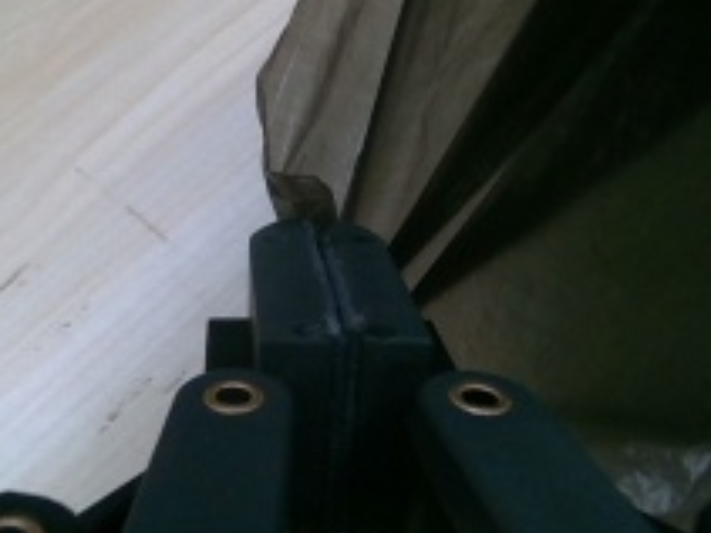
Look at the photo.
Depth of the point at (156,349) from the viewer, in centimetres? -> Close to 21.8 cm.
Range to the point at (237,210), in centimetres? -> Roughly 24.1 cm.
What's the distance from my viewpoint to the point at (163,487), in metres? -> 0.060 m, roughly.
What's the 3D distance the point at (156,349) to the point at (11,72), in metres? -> Around 0.132 m, point to point.
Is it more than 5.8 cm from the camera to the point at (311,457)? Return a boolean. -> True
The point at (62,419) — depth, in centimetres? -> Depth: 20.6 cm.
